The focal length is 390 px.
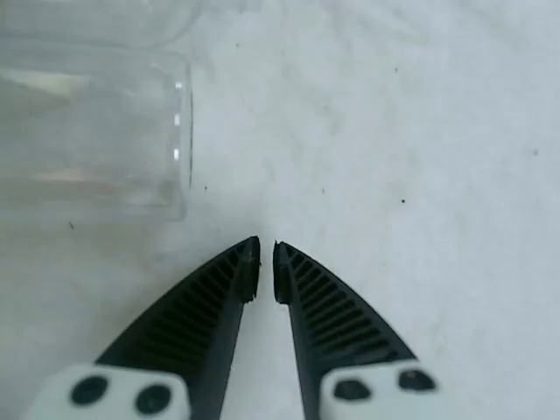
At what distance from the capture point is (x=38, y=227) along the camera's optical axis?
122mm

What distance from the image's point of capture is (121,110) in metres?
0.12

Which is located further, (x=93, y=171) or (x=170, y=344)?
(x=93, y=171)

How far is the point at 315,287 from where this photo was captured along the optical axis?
0.11 metres

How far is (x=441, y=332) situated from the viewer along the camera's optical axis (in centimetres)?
14.2

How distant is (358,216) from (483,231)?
4.7 centimetres

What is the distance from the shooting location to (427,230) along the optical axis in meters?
0.14

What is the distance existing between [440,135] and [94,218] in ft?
0.39

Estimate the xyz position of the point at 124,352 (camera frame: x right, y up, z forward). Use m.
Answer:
(-0.036, -0.031, 0.086)

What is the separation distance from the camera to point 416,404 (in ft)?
0.23

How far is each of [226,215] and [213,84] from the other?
4.2cm

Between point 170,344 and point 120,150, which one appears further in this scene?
point 120,150

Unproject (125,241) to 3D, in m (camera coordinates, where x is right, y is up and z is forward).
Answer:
(-0.052, -0.010, 0.127)

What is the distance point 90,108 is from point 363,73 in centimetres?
8.7

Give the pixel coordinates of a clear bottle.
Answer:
(88,131)

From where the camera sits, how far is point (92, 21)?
0.387 ft

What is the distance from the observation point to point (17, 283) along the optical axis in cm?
12.0

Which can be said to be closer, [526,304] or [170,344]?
[170,344]
